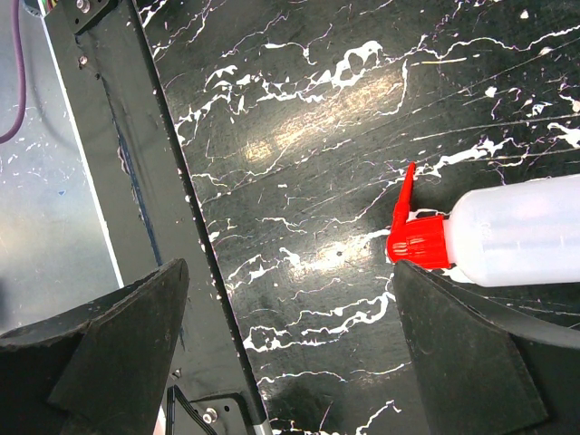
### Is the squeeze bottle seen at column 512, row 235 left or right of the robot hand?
Right.

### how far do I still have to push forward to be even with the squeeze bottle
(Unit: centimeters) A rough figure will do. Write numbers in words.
Four centimetres.

